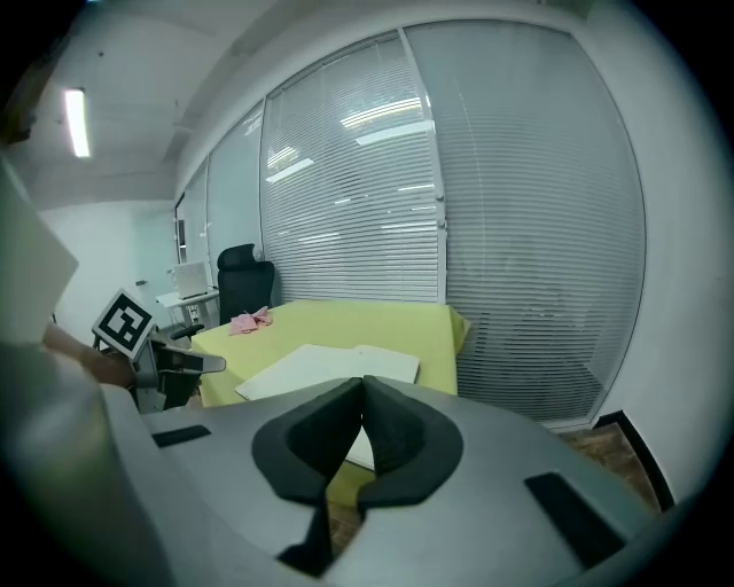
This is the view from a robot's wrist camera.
Camera-to-surface at <365, 360> range?
Looks like 322 mm.
Camera-to-surface at <430, 140> range?
Looks like 538 mm.
Camera-to-notebook located at <327, 368> range?
Looks like 307 mm.
Camera-to-surface at <499, 192> range?
Looks like 498 mm.
Camera-to-surface at <418, 269> range?
Looks like 681 mm.
Camera-to-surface at <431, 259> range?
Looks like 652 mm.
